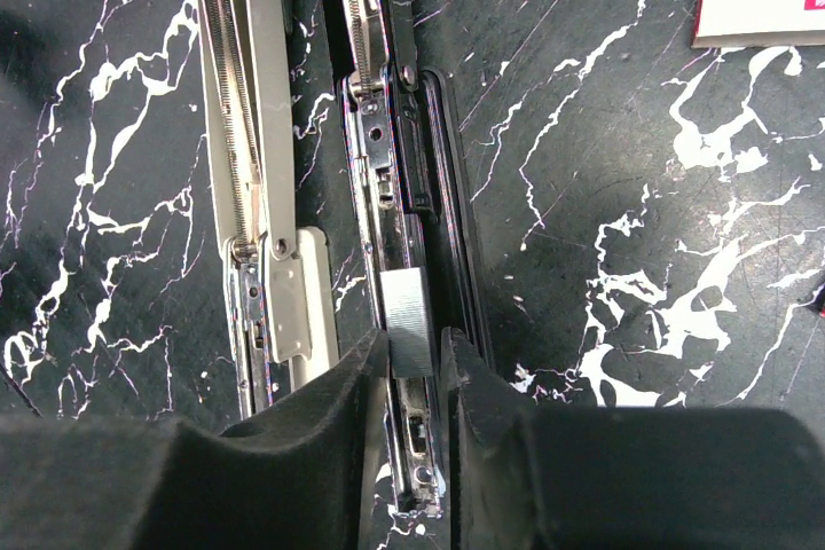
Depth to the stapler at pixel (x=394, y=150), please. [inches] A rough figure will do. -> It's roughly 6 inches from the lens.
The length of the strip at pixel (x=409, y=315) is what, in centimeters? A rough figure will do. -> It comes to about 3 centimeters.
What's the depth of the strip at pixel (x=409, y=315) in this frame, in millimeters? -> The strip at pixel (x=409, y=315) sits about 151 millimeters away.
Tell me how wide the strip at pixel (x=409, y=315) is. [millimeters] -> Best guess: 14 millimeters.
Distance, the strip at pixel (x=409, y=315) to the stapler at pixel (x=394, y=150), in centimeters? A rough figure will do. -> Roughly 5 centimeters.
